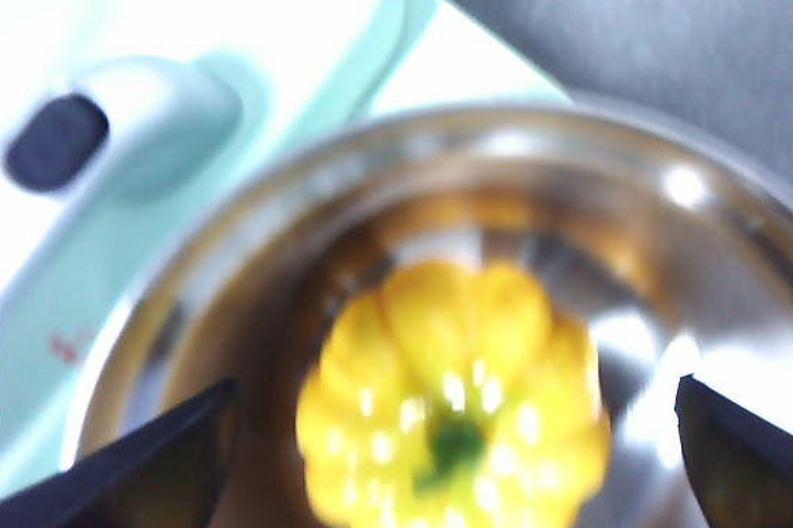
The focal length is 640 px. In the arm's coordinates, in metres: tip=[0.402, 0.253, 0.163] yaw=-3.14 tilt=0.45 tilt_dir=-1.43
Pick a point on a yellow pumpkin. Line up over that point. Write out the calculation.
Yellow pumpkin: pixel (454, 417)
Where the gripper would land: (465, 383)
Gap right in the picture ~ -0.003 m
Gap up in the picture ~ -0.008 m
Picture right, in the arm's axes = (cos(yaw), sin(yaw)) = (cos(-3.14), sin(-3.14)) = (-1.000, -0.002)
Picture up, in the arm's axes = (-sin(yaw), cos(yaw)) = (0.002, -1.000)
Move = gap right * picture right + gap up * picture up = -0.003 * (-1.000, -0.002) + (-0.008) * (0.002, -1.000) = (0.003, 0.008) m
New position = tip + move = (0.402, 0.253) + (0.003, 0.008) = (0.405, 0.261) m
Distance to move = sqrt(0.003**2 + 0.008**2) = 0.009 m
Already lined up (within 0.02 m)? 0.009 < 0.02, so yes
